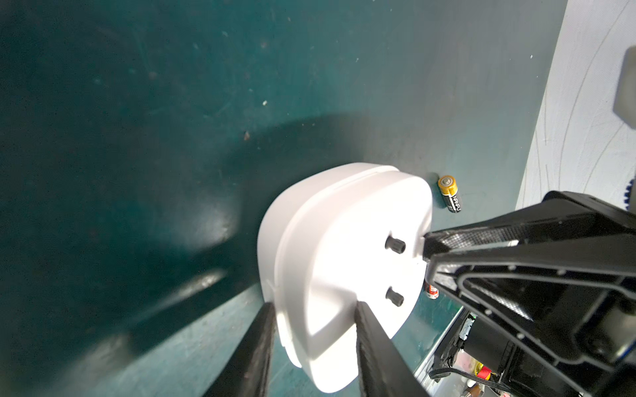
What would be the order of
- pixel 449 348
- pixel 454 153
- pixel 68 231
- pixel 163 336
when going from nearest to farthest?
pixel 68 231 < pixel 163 336 < pixel 454 153 < pixel 449 348

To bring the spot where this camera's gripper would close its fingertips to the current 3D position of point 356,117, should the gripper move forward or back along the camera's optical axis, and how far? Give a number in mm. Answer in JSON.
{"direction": "forward", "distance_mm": 23}

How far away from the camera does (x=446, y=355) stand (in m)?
0.356

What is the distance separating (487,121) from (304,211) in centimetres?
27.7

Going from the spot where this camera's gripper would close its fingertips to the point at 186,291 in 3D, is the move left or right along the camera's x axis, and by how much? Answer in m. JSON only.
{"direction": "left", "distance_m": 0.048}

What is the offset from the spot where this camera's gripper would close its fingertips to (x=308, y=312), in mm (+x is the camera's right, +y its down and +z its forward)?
(-3, -11, -18)

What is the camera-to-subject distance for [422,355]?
311 millimetres

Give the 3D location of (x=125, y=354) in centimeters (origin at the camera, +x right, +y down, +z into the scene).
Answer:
(-6.4, 5.1, 7.5)

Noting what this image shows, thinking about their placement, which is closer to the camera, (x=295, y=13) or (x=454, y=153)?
(x=295, y=13)

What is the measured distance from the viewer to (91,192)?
0.198ft

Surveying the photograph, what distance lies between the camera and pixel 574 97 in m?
0.421

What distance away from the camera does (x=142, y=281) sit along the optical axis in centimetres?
7.3

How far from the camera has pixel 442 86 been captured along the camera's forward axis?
171 mm

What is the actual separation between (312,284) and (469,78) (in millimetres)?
224

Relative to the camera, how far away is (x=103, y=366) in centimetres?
7.2

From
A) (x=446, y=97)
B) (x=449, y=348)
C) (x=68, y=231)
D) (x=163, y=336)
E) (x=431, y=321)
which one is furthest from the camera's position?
(x=449, y=348)

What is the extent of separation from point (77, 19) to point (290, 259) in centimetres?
8.3

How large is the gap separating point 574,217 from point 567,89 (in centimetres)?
49.9

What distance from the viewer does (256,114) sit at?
8.3 centimetres

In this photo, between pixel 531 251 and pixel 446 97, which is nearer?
pixel 531 251

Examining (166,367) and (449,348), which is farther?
(449,348)

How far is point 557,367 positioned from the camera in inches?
4.05

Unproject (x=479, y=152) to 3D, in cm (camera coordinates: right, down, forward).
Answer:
(19.5, -4.5, 26.4)

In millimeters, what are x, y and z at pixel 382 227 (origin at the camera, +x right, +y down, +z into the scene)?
(30, 14, 99)

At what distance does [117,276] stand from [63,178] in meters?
0.031

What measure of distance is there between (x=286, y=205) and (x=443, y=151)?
168 mm

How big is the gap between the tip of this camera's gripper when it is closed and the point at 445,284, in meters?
0.073
